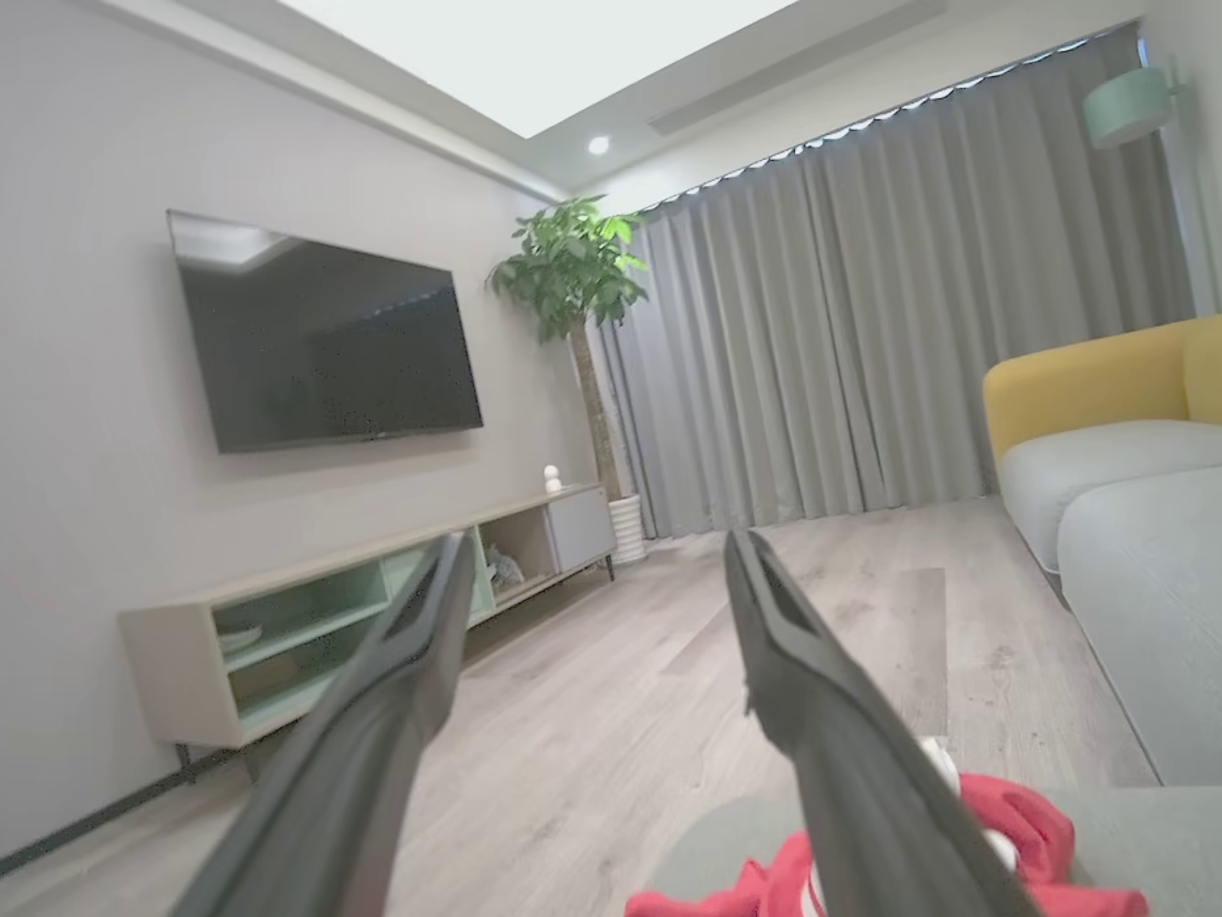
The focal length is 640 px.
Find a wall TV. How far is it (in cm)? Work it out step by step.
Location: (333, 341)
Opposite edges: (317, 242), (338, 443)
Span in the image = √((338 − 317)² + (443 − 242)²) = 202 px
Physical span ≈ 72.0 cm
Depth = focal length × physical span ÷ span in the image = 640 × 72.0 ÷ 202 = 228.1 cm
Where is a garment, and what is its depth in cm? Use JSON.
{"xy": [1035, 840], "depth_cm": 31.6}
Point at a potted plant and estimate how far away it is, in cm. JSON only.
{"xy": [567, 262], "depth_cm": 313.8}
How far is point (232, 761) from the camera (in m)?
1.827
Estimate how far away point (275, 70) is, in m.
2.256
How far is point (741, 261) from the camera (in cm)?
368.4
